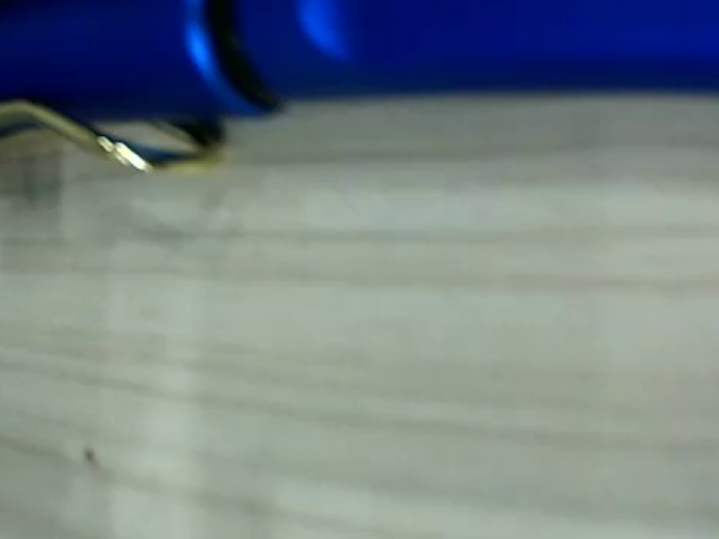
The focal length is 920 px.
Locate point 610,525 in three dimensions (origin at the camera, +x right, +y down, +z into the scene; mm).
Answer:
(13, 14, 46)

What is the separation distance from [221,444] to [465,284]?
0.074ft

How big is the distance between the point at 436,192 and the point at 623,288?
12mm

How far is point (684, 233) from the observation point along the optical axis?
0.042m

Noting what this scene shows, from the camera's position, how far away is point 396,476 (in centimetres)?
5.4

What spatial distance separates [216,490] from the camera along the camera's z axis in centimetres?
6.3

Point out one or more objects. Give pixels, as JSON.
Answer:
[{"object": "pen", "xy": [443, 17]}]

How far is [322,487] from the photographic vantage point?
0.057m

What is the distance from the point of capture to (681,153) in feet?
0.138

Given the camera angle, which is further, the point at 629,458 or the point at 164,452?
the point at 164,452

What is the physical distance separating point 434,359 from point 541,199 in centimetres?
1.1

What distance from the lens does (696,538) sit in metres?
0.043

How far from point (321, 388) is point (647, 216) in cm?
2.3

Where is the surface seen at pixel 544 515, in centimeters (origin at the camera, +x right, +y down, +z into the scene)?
(1.0, 1.4, 4.8)

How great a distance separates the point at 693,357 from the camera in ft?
0.140

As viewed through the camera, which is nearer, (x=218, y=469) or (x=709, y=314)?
(x=709, y=314)

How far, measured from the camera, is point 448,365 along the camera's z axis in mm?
51
